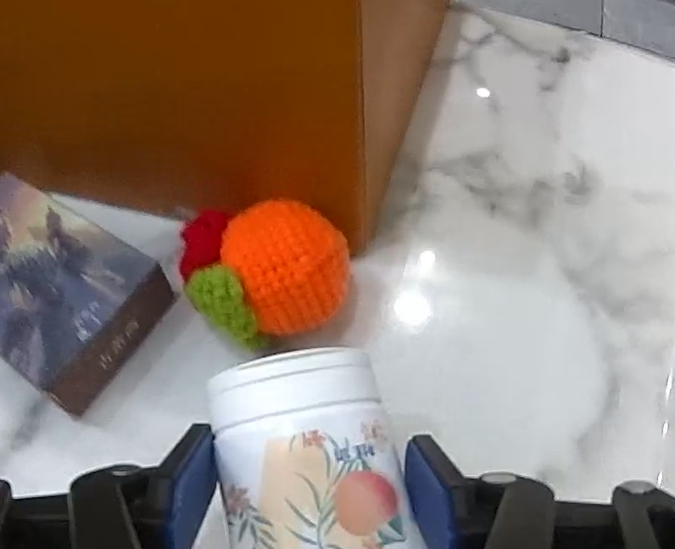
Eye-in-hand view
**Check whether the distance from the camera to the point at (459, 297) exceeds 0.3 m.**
no

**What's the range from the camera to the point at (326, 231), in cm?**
Estimated at 18.6 cm.

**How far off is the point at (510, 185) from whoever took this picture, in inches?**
About 9.5 in from the camera.

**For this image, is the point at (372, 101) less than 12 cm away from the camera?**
no

